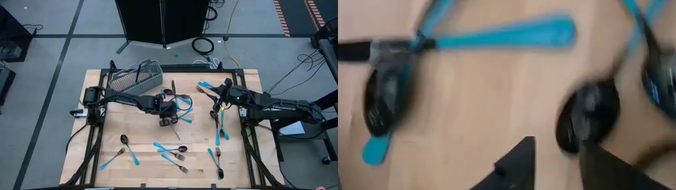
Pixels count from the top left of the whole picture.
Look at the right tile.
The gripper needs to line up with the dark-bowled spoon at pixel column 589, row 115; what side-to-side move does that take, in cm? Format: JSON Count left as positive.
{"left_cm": -1.8}
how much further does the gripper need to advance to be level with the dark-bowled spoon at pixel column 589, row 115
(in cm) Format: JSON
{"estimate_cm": 3.9}
